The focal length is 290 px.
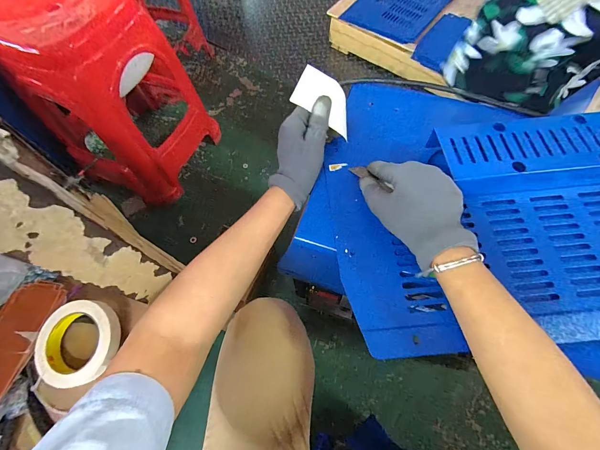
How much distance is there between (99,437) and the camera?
0.186 m

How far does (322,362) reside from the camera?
742mm

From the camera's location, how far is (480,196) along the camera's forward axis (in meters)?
0.353

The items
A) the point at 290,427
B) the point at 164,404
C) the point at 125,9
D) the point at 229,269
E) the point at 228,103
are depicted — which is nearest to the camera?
the point at 164,404

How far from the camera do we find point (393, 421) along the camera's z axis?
2.270ft

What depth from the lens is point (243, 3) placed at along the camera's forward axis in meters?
1.438

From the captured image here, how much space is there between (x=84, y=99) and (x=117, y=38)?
158 millimetres

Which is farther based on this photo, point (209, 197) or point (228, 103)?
point (228, 103)

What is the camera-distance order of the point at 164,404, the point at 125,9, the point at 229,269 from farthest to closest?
the point at 125,9, the point at 229,269, the point at 164,404

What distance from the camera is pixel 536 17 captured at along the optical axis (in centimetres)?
47.1

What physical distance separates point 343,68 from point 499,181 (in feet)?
3.551

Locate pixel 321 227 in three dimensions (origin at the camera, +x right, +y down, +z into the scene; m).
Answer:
(0.027, 0.003, 0.358)

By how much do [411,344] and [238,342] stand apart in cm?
22.0

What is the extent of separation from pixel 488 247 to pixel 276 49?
1.273 metres

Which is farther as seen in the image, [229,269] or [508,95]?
[508,95]

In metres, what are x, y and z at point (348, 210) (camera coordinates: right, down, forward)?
(0.062, -0.018, 0.364)

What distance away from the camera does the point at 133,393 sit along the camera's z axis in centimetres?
21.5

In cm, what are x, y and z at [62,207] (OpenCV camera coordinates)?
(-13.8, -1.0, 16.8)

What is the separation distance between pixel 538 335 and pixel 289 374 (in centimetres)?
28.5

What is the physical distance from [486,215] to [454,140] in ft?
0.327

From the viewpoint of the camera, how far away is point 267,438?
0.379 meters

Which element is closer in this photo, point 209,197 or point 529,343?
point 529,343

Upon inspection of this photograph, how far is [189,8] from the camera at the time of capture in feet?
3.547
